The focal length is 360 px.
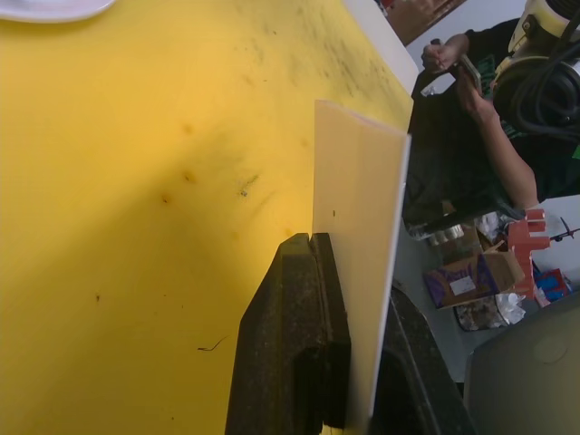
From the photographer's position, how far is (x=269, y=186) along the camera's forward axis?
0.173 metres

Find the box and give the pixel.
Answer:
(358, 227)

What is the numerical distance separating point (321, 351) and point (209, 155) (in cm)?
11.3

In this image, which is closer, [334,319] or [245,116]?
[334,319]

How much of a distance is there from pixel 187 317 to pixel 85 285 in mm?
32

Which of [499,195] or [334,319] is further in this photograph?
[499,195]

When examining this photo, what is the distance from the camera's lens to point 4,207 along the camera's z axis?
9.3cm

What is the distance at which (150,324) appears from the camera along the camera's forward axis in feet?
0.353

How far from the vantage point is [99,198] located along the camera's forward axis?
111mm

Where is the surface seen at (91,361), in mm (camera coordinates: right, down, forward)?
(-53, 38, 94)

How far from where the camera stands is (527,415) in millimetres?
199

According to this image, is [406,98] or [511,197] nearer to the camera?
[406,98]

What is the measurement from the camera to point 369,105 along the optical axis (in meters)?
0.319

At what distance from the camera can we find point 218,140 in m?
0.160

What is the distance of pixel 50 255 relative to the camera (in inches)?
3.78

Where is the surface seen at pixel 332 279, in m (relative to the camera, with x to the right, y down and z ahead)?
(0.008, 0.012, 0.069)

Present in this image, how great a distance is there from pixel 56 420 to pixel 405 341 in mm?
84
